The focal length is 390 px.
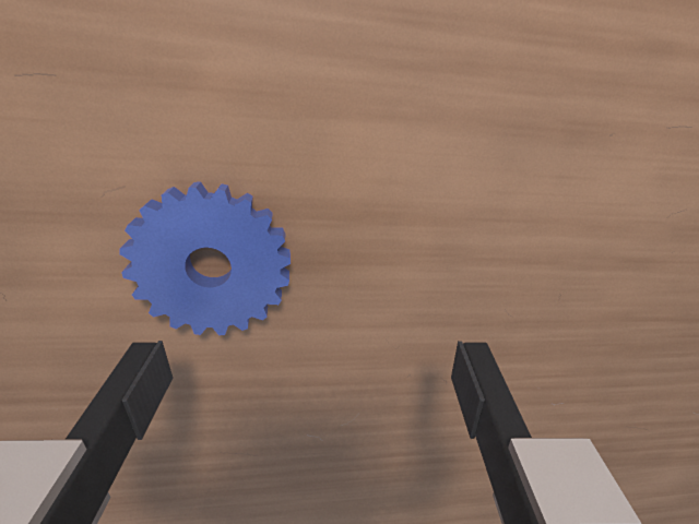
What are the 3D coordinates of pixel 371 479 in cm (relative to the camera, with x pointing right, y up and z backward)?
(1.2, -11.8, -21.2)

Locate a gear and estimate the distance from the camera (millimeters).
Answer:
(205,228), 133 millimeters

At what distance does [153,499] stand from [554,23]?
0.869ft

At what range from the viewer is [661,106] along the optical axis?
147 mm

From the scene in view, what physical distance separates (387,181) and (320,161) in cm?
2.6

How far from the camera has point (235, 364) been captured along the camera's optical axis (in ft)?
0.551

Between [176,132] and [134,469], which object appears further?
[134,469]

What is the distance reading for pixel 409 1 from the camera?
4.77 inches

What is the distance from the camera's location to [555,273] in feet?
0.565

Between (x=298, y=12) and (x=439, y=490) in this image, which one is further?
(x=439, y=490)

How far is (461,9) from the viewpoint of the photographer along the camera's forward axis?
4.89 inches

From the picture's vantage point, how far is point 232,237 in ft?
0.446

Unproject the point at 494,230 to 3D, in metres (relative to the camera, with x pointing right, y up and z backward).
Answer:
(0.059, 0.013, -0.159)

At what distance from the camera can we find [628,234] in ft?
0.555

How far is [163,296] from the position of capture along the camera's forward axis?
0.141m

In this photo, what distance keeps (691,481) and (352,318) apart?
10.68 inches

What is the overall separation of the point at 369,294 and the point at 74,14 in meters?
0.131

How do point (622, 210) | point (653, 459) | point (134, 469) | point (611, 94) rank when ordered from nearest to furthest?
point (611, 94), point (622, 210), point (134, 469), point (653, 459)
